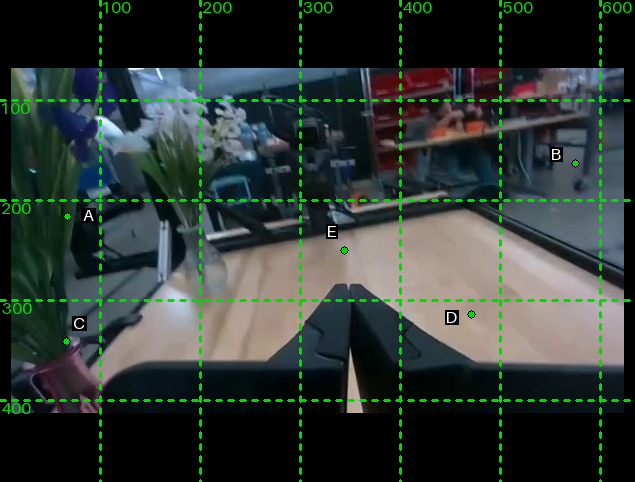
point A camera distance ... 0.23 m.
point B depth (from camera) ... 3.59 m.
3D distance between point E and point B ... 4.26 m.
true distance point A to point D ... 0.44 m.
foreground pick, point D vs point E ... Point D.
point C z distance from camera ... 0.23 m.
